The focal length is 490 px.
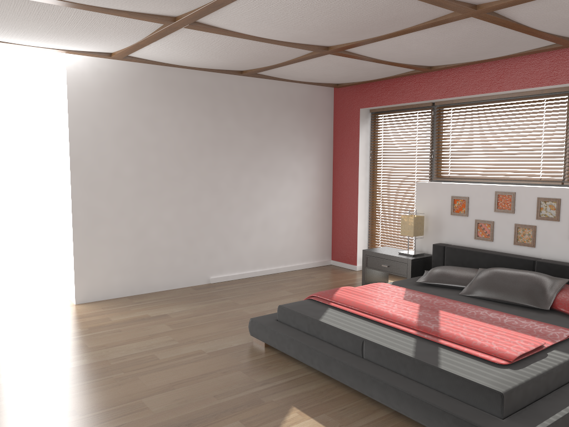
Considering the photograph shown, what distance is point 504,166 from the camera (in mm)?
4988

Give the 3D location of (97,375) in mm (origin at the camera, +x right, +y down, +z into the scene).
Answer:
(-1235, 1070, 3256)

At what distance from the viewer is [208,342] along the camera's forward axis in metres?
3.87

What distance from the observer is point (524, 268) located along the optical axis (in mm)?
4387

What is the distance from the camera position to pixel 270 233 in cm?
623

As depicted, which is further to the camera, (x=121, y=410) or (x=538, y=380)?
(x=121, y=410)

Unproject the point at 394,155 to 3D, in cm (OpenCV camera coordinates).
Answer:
(137, -72, 611)

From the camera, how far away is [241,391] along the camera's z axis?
3035 mm

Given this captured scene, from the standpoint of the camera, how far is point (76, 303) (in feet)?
16.0

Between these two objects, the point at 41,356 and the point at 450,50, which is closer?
the point at 41,356

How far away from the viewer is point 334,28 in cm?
336

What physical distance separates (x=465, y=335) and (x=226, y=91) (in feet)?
12.7

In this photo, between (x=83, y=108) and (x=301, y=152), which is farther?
(x=301, y=152)

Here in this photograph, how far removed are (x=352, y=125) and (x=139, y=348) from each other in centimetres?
397

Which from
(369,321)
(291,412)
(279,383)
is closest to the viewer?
(291,412)

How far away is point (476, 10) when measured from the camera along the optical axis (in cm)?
310

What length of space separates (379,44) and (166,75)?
2377 millimetres

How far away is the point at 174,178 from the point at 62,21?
2.31 metres

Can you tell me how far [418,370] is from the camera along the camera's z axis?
2.75 meters

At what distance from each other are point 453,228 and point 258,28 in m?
2.98

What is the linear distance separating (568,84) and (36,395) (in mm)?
4748

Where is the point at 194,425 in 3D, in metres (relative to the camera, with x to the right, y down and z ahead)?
(-0.48, 1.14, 2.64)

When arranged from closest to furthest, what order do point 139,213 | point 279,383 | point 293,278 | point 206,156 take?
point 279,383 → point 139,213 → point 206,156 → point 293,278
